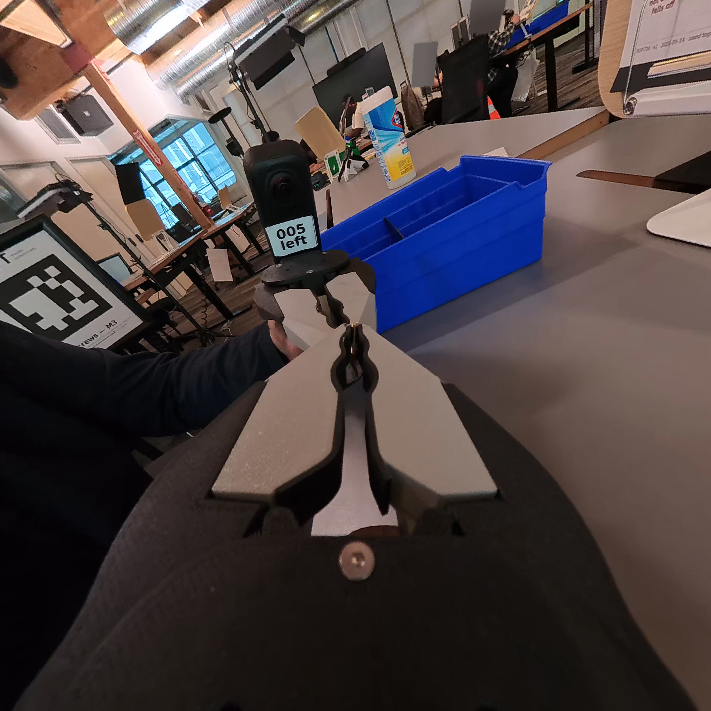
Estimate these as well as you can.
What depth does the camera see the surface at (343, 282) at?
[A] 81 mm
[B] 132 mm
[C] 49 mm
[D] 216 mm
D
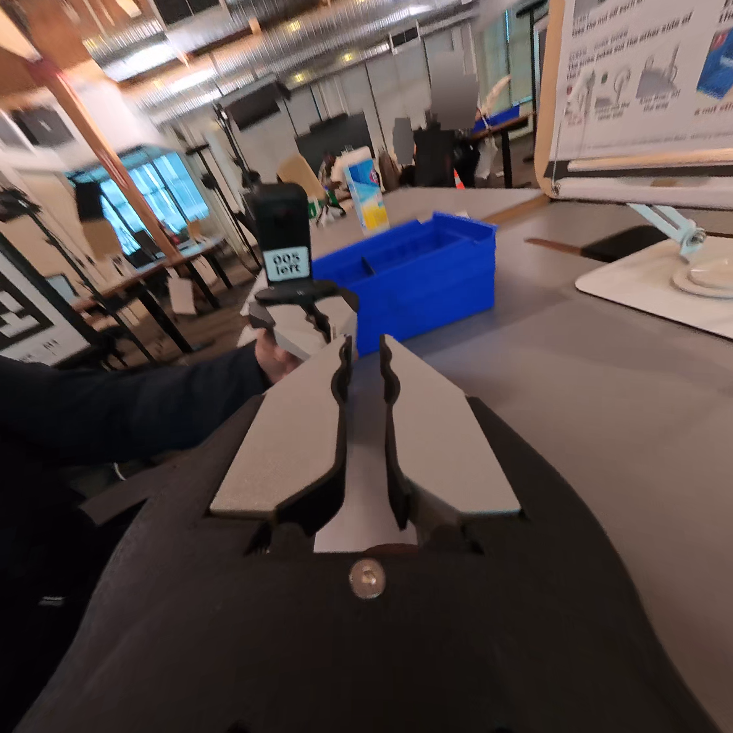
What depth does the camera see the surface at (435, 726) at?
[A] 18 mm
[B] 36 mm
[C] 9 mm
B
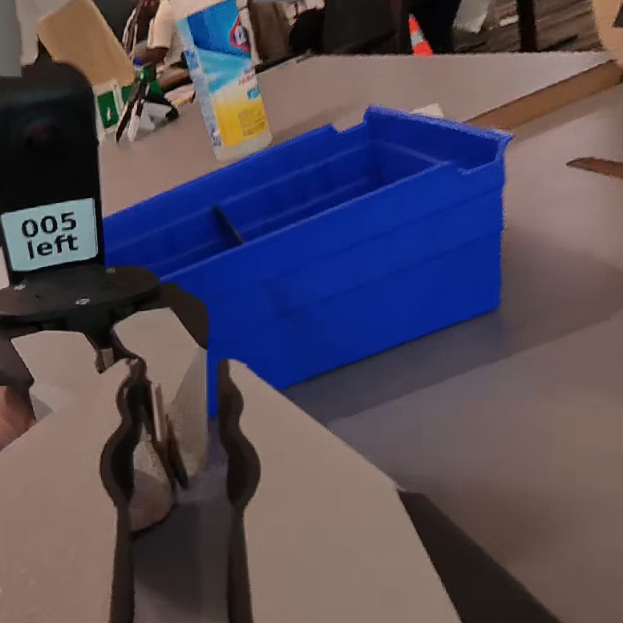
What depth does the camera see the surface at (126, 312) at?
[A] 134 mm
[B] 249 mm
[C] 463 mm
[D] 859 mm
B
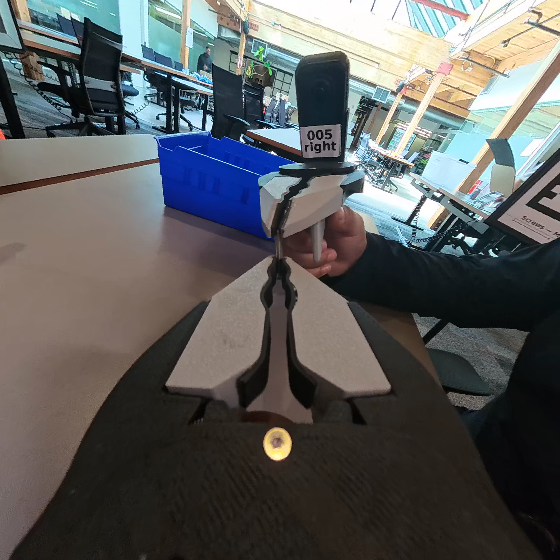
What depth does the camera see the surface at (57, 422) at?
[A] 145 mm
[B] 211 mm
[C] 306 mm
A
